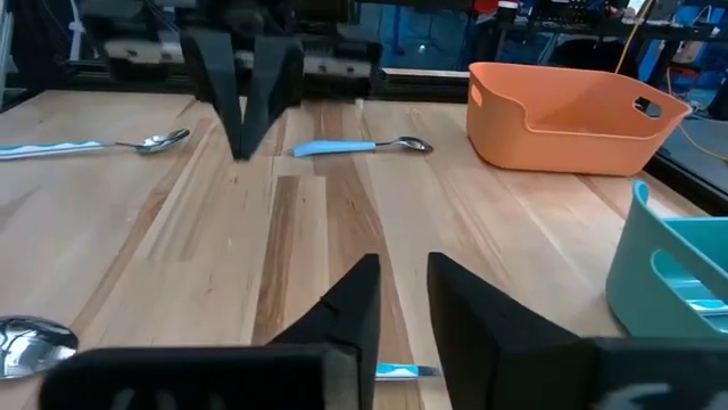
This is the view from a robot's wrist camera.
**Question:** In the left-right direction, how far is the light blue spoon at (354,146) from the fingers, in mm? Just the number. Count left as positive.
**Answer:** +29

**Question:** How far ahead of the fingertips, along the gripper's axis, is the light blue spoon at (354,146), in mm? Just the number.
**Answer:** 298

